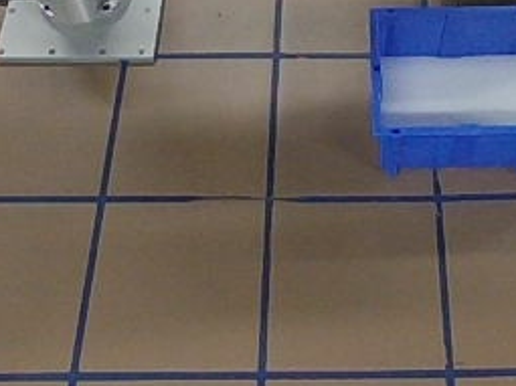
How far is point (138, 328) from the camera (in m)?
0.976
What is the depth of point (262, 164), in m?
1.086
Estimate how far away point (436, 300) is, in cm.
99.0
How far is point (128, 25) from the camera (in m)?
1.196
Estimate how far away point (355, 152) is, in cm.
109.9
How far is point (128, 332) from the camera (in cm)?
97.4
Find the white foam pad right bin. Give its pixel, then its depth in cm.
(413, 89), 111.3 cm
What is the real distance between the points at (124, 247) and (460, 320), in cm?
46.6
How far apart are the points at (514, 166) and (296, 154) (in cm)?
31.7
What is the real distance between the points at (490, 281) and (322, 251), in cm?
23.0
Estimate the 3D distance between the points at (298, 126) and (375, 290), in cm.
26.9
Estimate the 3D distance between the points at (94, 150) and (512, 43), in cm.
64.3
